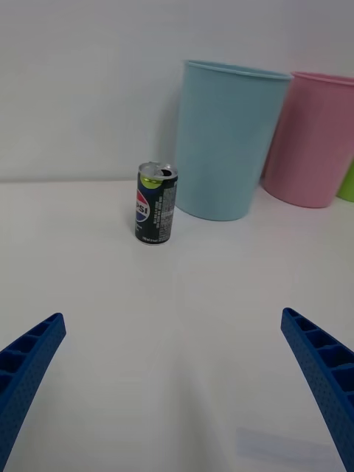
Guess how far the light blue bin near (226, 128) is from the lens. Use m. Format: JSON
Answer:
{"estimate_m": 0.401}
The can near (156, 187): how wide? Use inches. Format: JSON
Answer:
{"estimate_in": 2.0}
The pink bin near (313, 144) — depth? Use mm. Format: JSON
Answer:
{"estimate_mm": 512}
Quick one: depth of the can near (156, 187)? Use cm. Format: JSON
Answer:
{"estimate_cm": 36.1}
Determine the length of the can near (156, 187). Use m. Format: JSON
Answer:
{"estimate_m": 0.111}
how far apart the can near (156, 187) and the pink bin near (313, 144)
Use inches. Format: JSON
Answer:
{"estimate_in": 12.7}
